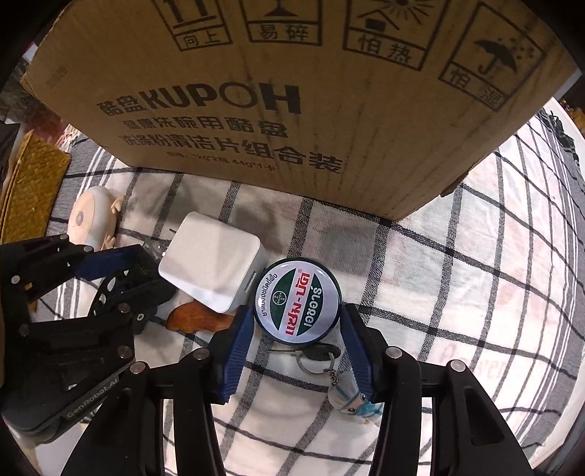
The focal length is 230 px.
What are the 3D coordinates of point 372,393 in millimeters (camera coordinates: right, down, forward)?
(26, 48, 63)

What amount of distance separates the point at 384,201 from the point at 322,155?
1.73 inches

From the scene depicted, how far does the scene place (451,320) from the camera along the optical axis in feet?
0.41

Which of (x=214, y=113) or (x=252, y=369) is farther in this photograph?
(x=252, y=369)

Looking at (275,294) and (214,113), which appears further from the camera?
(275,294)

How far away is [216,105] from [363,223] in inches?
4.26

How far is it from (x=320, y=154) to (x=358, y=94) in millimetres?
37

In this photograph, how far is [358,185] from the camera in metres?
0.10

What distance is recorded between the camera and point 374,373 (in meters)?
0.07

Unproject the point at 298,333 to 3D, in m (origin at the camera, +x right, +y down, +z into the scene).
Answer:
(0.002, 0.041, 0.108)

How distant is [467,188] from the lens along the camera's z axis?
135 mm

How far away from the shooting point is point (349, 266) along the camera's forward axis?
0.14 m

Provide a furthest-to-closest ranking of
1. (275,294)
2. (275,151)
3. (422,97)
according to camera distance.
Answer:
(275,294) → (275,151) → (422,97)

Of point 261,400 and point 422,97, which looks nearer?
point 422,97

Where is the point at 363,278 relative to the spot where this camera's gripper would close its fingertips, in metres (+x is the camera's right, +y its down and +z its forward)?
(0.040, -0.020, 0.004)

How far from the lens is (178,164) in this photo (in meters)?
0.13

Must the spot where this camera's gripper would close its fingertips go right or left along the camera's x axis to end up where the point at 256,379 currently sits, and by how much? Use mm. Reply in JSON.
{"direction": "left", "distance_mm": 27}

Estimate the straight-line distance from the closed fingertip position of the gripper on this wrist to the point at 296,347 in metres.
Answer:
0.02

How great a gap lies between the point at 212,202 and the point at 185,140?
0.06m

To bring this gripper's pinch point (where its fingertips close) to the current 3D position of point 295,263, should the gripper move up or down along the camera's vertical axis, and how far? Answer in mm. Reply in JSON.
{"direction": "up", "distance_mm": 31}

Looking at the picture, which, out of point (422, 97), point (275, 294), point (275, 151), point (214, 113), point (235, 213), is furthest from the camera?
point (235, 213)

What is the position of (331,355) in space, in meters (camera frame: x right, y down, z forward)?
(0.021, 0.062, 0.123)

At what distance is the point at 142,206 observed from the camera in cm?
15.2

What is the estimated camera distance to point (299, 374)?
0.13m

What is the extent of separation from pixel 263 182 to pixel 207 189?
4.7cm

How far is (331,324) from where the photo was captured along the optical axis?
0.11 metres

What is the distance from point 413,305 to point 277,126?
0.13m
